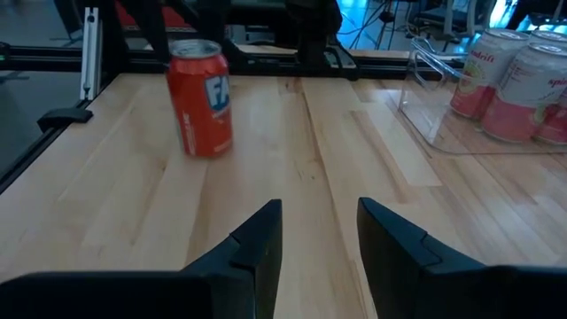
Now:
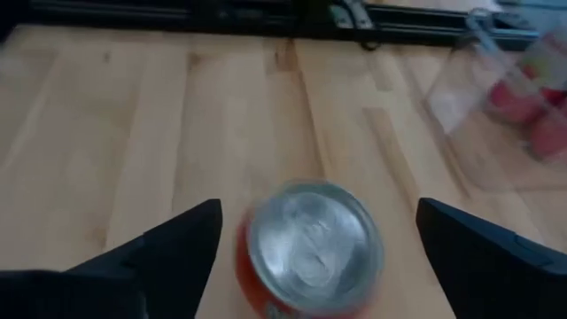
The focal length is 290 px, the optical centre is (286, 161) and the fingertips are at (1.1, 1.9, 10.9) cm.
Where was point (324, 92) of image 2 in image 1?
[321, 104]
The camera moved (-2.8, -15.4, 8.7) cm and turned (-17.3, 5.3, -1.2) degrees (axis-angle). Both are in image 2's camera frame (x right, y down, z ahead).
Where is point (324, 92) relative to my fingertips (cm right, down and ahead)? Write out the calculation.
In image 1: (321, 104)
Lens distortion: small
Without the rotation = (321, 104) rotated by (17.3, -5.3, 1.2) degrees = (299, 5)
Shift in y = 5 - 92 = -87 px
Pixels from centre = 5 - 161 = -156 px
Depth = (focal length * move down - pixels from centre * move ahead) / shift = (290 * (-15.4) - (-156) * 8.7) / (-87) = (-4466 - (-1357.2)) / (-87) = -3108.8 / (-87) = 35.7 cm
Right of the camera = (x - centre x) * depth / focal length = (324 - 286) * 35.7 / 290 = 4.7 cm
Down from the camera = (y - centre y) * depth / focal length = (92 - 161) * 35.7 / 290 = -8.5 cm
From the fingertips = (right, down, depth) - fingertips = (4.7, -8.5, 35.7) - (1.1, 1.9, 10.9) = (3.6, -10.4, 24.8) cm
Would closing now pinch that exact spot? no
